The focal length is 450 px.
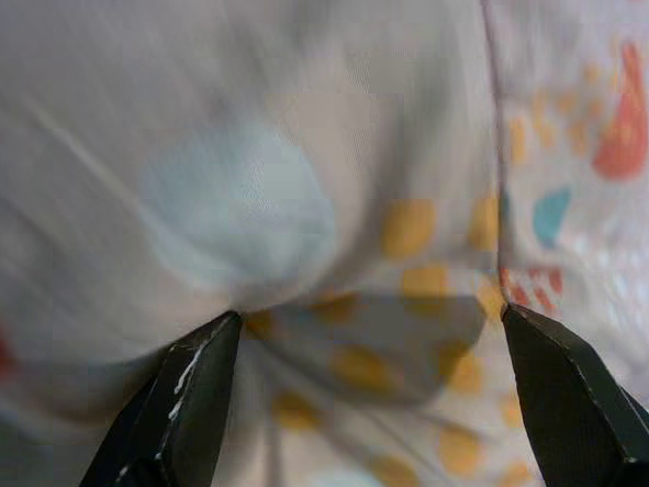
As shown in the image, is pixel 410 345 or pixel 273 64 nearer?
pixel 273 64

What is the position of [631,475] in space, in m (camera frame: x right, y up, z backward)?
(0.046, -0.034, -0.064)

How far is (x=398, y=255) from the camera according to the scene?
0.341ft

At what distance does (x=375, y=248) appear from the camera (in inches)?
4.00

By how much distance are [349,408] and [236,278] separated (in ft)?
0.164

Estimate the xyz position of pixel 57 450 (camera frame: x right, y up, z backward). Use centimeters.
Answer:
(-4.9, -3.8, -8.3)

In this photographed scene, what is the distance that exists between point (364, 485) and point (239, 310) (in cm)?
5.9

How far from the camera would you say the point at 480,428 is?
116 mm

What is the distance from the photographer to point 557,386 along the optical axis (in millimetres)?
85

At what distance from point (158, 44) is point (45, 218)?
0.030 m

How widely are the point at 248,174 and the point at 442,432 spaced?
0.278 feet

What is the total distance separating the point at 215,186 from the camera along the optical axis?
0.075 metres

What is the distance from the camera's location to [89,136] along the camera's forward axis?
66mm

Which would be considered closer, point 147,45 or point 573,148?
point 147,45

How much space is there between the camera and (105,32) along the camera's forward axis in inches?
2.45

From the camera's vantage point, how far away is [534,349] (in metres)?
0.094

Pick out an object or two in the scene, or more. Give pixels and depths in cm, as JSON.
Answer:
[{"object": "spotted fabric", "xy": [356, 263], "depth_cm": 10.1}]
